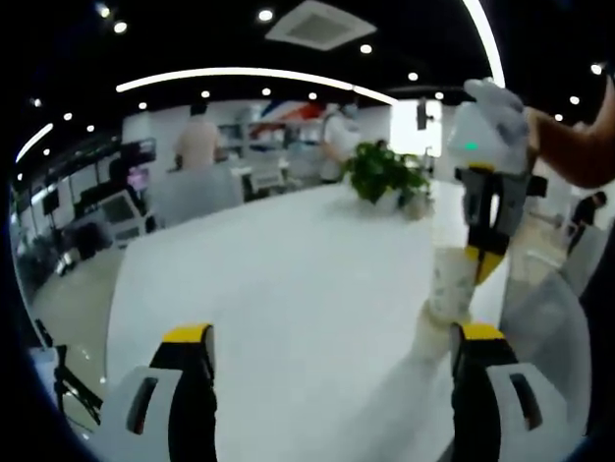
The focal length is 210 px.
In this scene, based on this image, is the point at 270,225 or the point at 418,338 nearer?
the point at 418,338

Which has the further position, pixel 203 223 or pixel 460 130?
pixel 203 223

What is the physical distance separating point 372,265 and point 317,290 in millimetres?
166

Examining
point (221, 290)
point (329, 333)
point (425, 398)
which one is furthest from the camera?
point (221, 290)

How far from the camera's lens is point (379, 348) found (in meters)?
0.29

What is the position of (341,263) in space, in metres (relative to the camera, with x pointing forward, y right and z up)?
(0.531, 0.087, -0.085)

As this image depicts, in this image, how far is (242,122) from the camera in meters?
4.61

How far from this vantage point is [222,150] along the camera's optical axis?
4505 millimetres

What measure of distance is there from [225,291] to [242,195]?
101.42 inches

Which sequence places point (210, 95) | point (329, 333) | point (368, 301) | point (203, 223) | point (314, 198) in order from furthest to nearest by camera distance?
point (210, 95) > point (314, 198) > point (203, 223) > point (368, 301) > point (329, 333)

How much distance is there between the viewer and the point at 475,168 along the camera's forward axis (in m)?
0.12

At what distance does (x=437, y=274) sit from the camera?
0.665 feet

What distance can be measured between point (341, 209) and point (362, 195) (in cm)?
12.7

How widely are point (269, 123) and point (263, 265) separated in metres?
5.46

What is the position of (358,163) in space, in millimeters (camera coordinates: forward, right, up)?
(792, 198, 270)

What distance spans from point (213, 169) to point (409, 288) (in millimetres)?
1070

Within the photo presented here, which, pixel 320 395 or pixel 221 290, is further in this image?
pixel 221 290

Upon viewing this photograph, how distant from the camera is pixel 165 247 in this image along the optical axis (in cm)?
68.8

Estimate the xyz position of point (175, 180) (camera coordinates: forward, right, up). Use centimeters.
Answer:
(90.9, -69.1, 26.3)

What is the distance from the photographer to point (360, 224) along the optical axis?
2.543ft

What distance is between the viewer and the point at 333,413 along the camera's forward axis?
193 millimetres

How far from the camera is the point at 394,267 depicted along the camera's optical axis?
1.627ft

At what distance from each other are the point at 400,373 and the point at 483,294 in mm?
303
